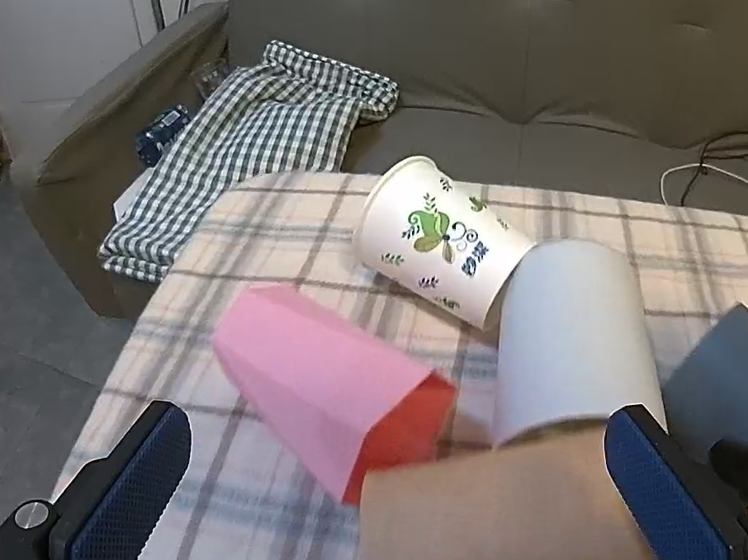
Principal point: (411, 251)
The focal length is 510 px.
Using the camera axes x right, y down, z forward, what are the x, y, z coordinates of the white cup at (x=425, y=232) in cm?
(1.4, -1.5, 24.7)
